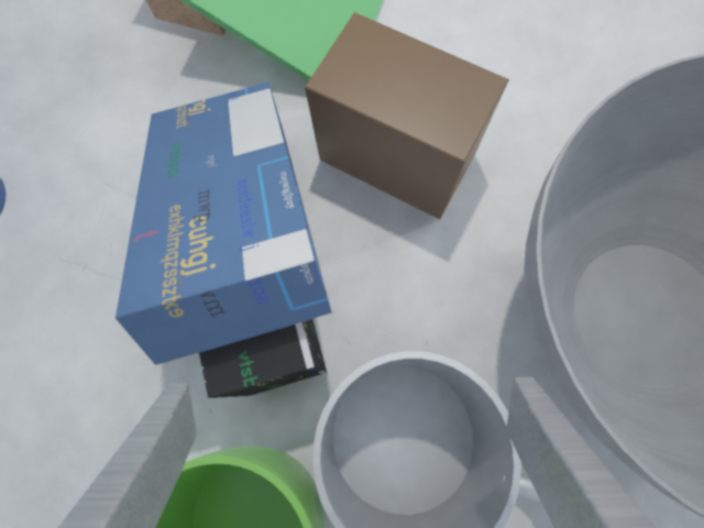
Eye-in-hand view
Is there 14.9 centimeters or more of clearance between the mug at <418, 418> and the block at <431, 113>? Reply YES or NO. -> NO
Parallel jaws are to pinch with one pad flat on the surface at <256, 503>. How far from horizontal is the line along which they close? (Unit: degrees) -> 90
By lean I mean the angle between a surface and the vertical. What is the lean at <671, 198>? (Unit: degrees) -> 41
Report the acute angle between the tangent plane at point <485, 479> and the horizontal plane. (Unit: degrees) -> 90
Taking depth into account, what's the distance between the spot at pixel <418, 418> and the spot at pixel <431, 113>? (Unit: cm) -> 17.3
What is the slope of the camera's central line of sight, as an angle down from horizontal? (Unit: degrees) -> 75
